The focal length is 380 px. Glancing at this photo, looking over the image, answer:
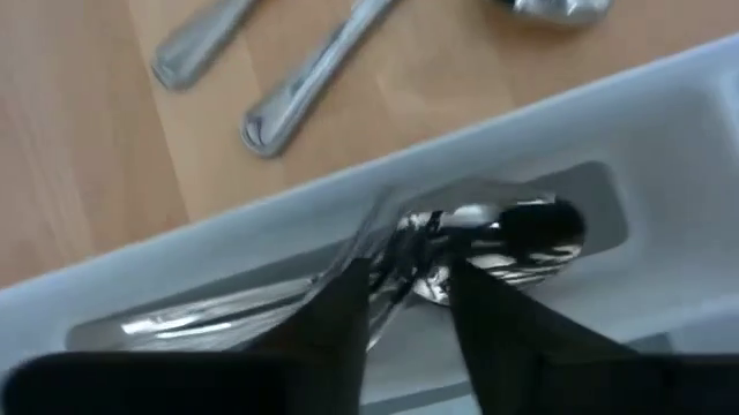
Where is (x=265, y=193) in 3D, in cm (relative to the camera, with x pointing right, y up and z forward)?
(-4.5, 0.7, 15.7)

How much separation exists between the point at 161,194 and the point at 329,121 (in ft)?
0.26

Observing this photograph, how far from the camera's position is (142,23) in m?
0.17

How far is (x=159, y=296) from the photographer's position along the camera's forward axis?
155 mm

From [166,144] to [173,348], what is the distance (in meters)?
0.09

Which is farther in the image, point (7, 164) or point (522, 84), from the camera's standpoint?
point (7, 164)

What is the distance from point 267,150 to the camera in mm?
156

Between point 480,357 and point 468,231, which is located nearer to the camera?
point 480,357

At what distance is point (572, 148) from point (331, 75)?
0.10 meters

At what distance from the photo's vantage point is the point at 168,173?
0.16m

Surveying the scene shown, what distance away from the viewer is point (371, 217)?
0.14m

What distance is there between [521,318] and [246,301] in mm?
114

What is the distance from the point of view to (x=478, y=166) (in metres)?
0.14

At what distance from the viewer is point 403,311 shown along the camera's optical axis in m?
0.14

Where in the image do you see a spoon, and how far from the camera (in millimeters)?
(521,231), 111 millimeters

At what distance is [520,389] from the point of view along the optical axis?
0.07m

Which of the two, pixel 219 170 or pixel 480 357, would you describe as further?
pixel 219 170

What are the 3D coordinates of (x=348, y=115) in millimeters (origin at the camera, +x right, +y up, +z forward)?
(-9, 39, 153)
